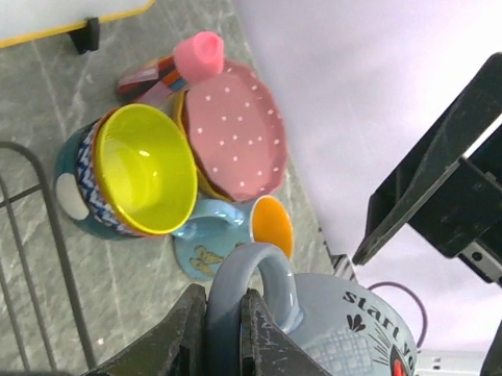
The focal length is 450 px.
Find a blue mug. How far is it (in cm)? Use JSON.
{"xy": [223, 226], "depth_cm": 46.9}
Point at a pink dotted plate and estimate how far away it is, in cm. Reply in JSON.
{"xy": [235, 124], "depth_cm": 61.3}
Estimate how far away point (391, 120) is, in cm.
73.1
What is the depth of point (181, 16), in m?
0.599
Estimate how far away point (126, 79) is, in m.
0.475
